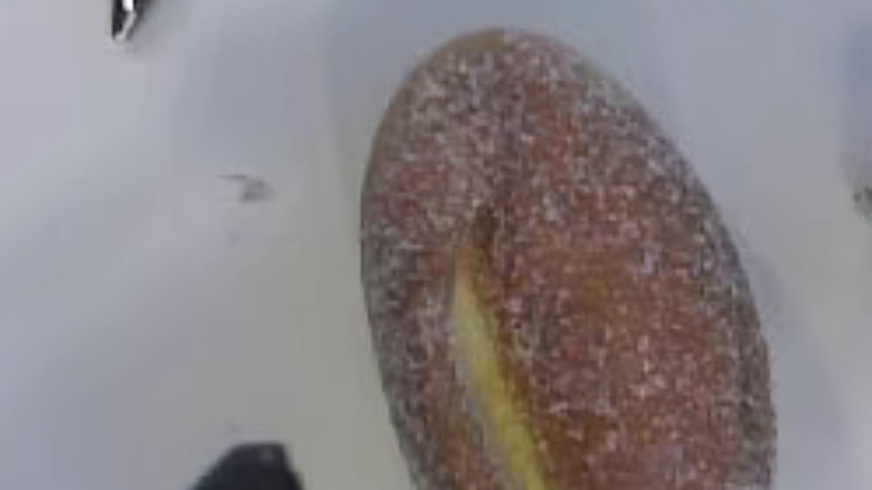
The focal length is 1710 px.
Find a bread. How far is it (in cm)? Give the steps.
Location: (572, 351)
Edge pixels: (392, 414), (751, 306)
Size in pixels = sqrt((751 - 392)^2 + (414 - 306)^2) = 375 px
True size ≈ 5.8 cm
Depth = focal length * true size / size in pixels = 1710 * 5.8 / 375 = 26.4 cm
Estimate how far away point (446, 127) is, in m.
0.280
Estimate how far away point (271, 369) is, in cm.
31.0
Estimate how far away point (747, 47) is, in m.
0.334
